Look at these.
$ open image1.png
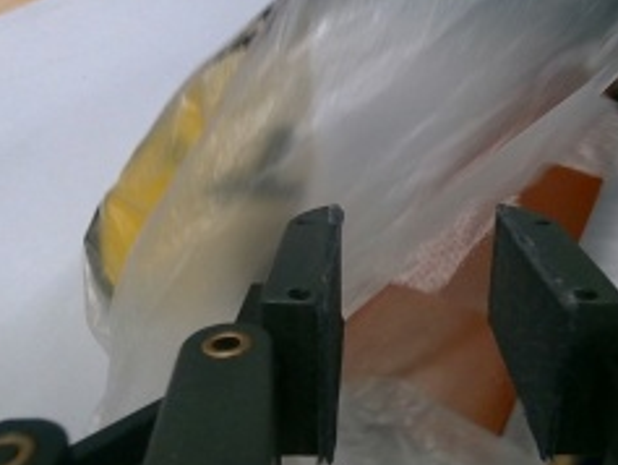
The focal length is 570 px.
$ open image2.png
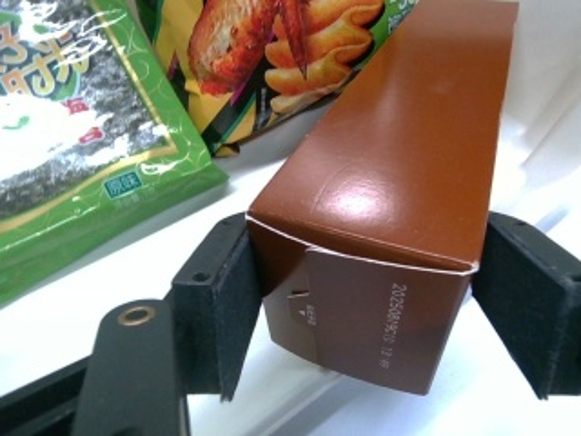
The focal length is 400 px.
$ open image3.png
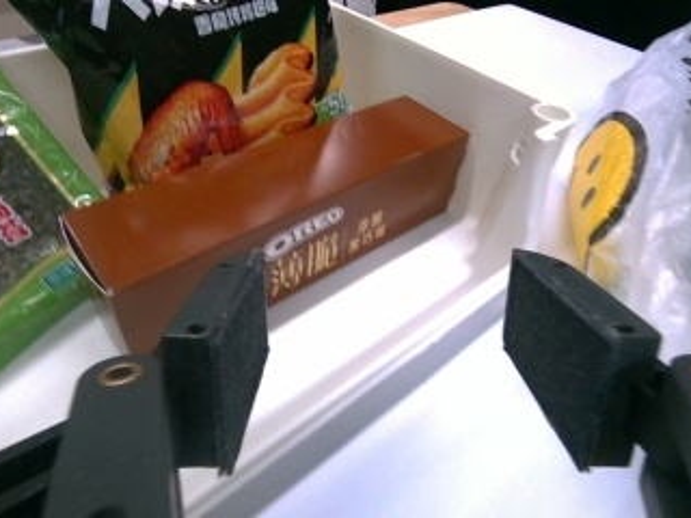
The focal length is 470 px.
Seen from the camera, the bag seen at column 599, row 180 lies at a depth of 23.3 centimeters.
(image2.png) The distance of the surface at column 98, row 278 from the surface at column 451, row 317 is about 13.7 centimeters.
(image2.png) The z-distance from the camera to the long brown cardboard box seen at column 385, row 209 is 8.0 centimeters.
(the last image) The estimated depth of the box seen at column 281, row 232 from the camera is 18.7 centimeters.
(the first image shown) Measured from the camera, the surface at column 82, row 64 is 34.9 centimeters away.
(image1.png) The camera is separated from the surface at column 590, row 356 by 6.9 centimeters.
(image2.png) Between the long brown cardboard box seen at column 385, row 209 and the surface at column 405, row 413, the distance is 8.6 centimeters.
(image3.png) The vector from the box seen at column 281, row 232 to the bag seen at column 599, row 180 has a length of 16.0 centimeters.
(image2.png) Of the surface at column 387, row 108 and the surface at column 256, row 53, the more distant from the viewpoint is the surface at column 256, row 53.
